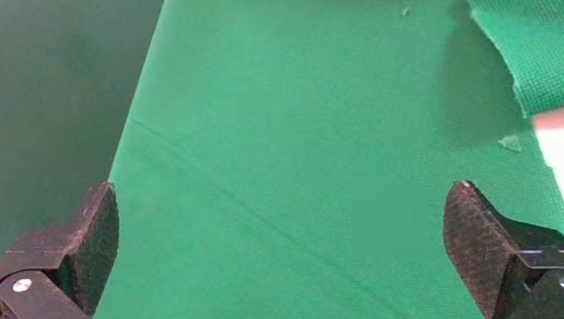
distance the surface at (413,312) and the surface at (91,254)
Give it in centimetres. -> roughly 17.3 centimetres
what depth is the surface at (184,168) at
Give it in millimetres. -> roughly 311 millimetres
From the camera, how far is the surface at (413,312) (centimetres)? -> roughly 24.8 centimetres
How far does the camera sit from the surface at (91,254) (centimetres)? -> roughly 12.7 centimetres
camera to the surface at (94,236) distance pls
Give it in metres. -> roughly 0.129 metres
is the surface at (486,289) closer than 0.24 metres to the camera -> yes
